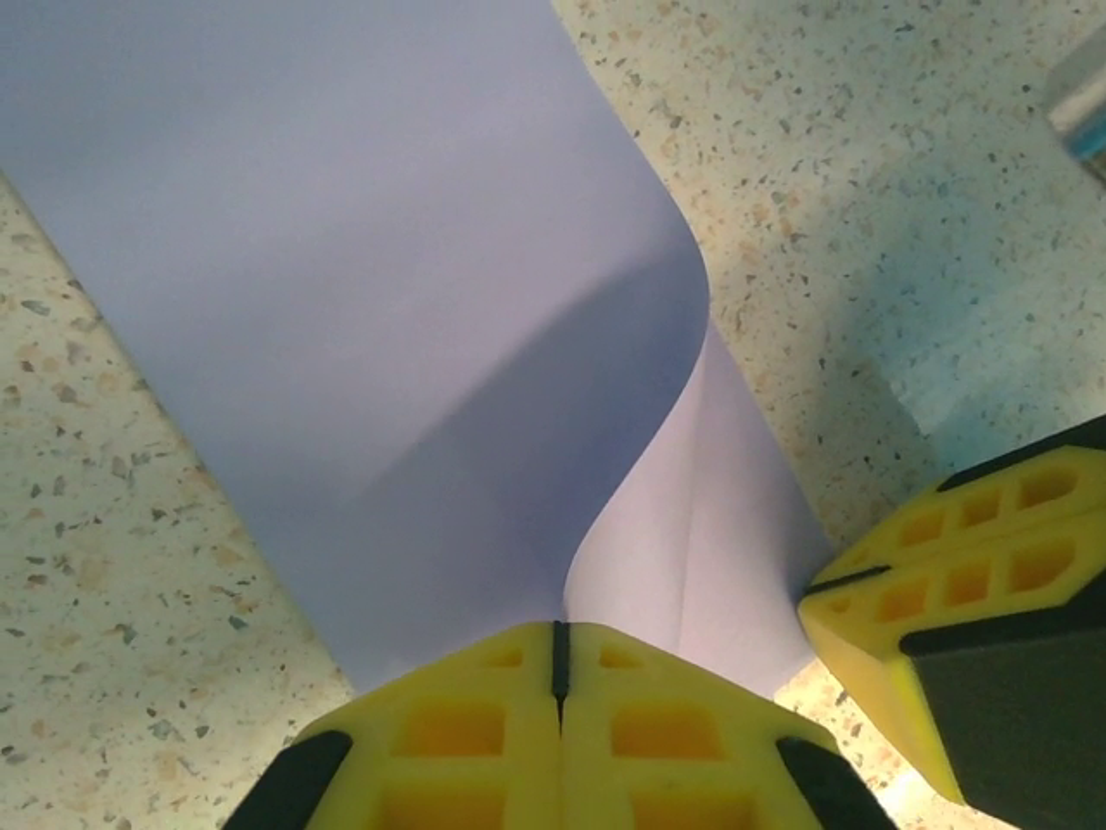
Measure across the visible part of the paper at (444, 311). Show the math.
Actual span: about 10.1 cm
Endpoints: (211, 470), (652, 172)
Span in pixels = sqrt((652 - 211)^2 + (470 - 172)^2) = 532 px
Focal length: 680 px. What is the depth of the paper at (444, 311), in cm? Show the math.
Distance from the camera = focal length * actual span / span in pixels = 680 * 10.1 / 532 = 12.9 cm
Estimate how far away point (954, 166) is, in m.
0.159
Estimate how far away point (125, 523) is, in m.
0.112
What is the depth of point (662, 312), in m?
0.139
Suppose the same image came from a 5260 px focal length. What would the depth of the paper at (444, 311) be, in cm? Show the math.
Distance from the camera = focal length * actual span / span in pixels = 5260 * 10.1 / 532 = 99.9 cm
